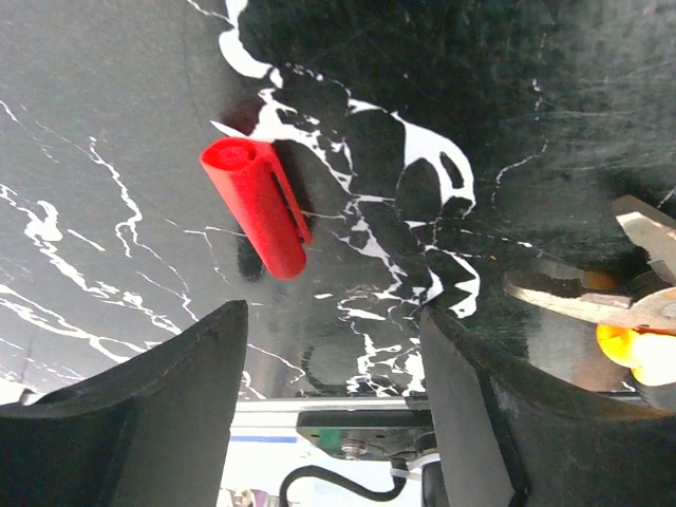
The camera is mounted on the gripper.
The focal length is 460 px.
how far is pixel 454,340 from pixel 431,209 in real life About 3.1 cm.
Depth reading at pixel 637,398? About 18.1 cm.
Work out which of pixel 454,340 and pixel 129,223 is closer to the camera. Pixel 454,340.
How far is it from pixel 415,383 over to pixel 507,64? About 14.9 cm.
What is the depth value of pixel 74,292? About 16.5 cm.
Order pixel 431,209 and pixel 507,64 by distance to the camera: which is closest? Pixel 507,64.
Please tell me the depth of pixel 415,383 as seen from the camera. About 19.7 cm.
